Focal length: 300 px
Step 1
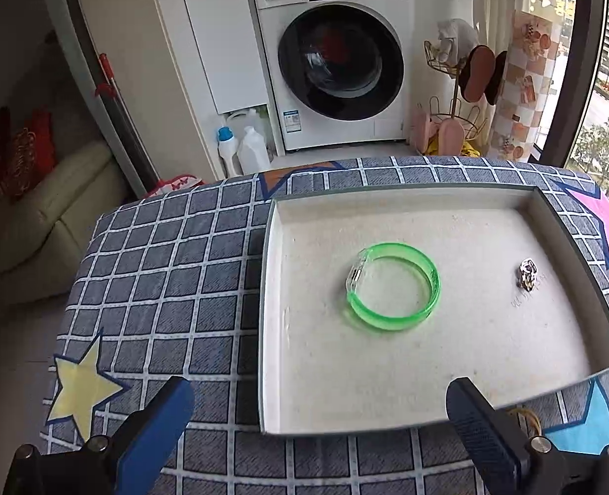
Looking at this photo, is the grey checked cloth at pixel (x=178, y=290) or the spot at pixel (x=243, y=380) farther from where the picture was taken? the grey checked cloth at pixel (x=178, y=290)
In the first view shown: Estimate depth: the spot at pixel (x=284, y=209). around 11.7 inches
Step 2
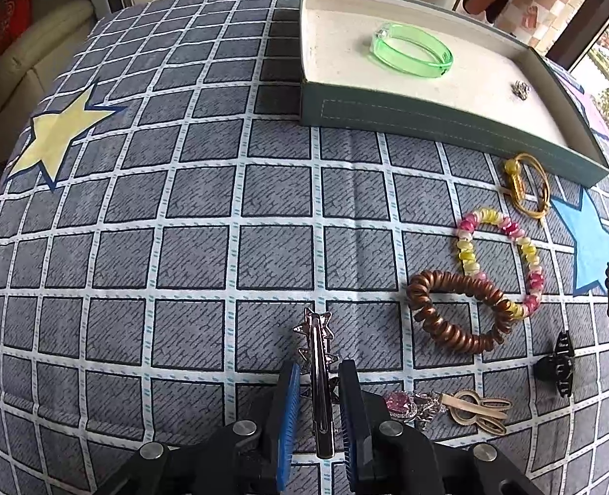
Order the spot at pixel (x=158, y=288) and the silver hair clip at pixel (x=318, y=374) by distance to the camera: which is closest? the silver hair clip at pixel (x=318, y=374)
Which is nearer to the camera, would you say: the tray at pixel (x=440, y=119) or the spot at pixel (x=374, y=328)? the spot at pixel (x=374, y=328)
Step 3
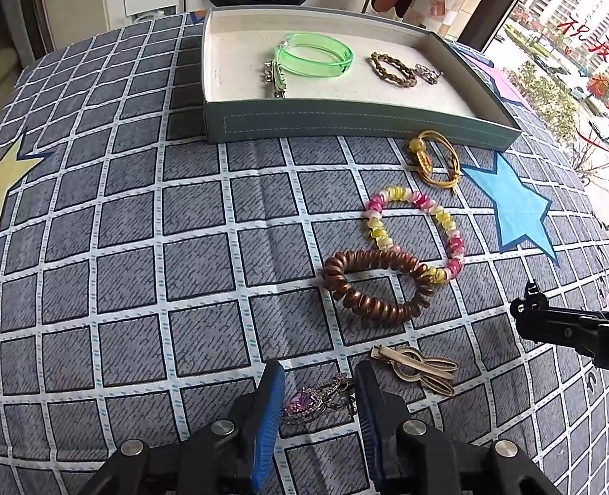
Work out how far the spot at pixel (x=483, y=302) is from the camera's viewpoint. around 6.9 inches
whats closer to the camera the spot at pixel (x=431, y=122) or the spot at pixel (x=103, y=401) the spot at pixel (x=103, y=401)
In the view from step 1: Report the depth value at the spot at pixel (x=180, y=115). around 36.6 inches
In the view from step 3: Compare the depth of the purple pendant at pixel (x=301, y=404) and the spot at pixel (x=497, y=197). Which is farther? the spot at pixel (x=497, y=197)
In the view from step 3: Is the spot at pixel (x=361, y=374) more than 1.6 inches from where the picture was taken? yes
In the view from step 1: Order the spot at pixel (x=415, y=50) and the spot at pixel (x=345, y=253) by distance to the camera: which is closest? the spot at pixel (x=345, y=253)
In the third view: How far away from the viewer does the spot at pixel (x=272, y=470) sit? around 4.4 inches
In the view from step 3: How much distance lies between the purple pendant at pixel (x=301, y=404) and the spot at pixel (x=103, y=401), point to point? around 4.1 inches
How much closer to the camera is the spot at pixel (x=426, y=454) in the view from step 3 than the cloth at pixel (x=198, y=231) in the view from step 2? 3.8 inches
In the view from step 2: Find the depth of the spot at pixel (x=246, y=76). around 8.0 inches
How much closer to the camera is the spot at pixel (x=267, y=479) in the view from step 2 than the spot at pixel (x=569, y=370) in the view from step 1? 4.2 inches
